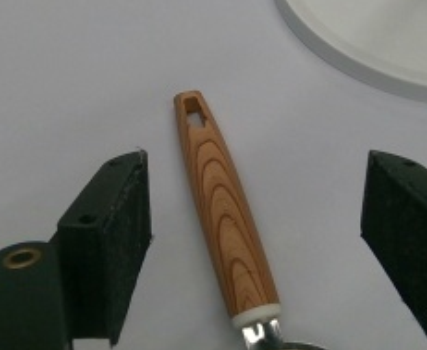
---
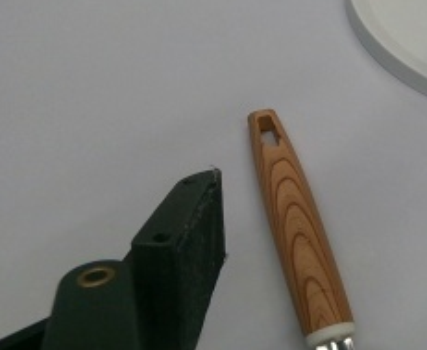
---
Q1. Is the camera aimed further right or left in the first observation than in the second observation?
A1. Right

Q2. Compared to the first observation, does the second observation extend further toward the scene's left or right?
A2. Left

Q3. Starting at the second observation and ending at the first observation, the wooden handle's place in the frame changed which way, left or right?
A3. Left

